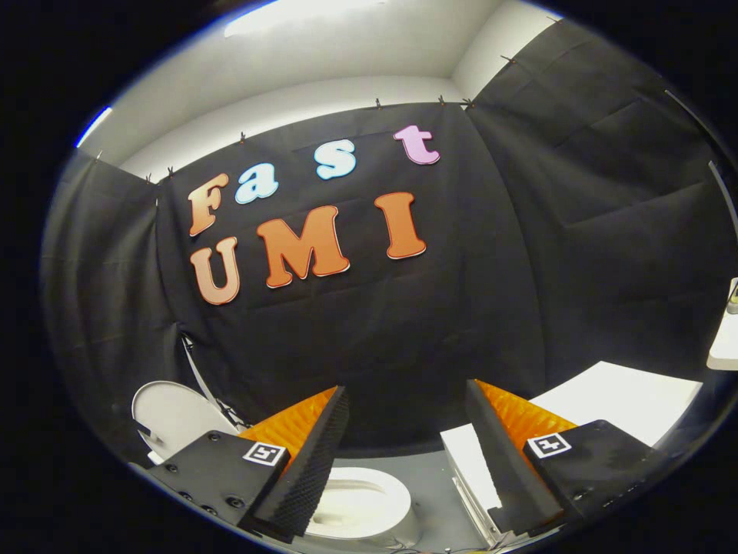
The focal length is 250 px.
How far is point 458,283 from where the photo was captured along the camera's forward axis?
975 millimetres

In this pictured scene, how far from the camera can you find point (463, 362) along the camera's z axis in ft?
3.085

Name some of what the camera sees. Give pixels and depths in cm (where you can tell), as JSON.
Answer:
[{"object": "bright ceiling strip", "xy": [305, 14]}, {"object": "black cloth wall", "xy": [382, 308], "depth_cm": 98.0}]

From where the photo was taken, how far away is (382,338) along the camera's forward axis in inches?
38.16

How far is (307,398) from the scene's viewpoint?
99.2cm

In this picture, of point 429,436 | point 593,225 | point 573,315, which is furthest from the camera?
point 429,436

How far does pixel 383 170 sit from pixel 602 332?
119.5cm

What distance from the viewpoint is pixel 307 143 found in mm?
1088

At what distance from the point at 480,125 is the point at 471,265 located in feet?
3.036

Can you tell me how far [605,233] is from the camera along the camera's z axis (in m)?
0.561

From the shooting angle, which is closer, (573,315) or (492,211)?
(573,315)

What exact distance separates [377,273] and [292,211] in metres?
0.485

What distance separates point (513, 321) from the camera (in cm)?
92.4

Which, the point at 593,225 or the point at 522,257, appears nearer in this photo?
the point at 593,225

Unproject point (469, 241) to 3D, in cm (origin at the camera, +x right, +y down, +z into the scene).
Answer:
(41.4, -17.6, 98.3)

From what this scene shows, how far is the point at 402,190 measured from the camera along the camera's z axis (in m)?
1.027

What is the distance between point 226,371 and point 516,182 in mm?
1755

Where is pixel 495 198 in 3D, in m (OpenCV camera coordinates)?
(0.560, -0.422, 0.991)
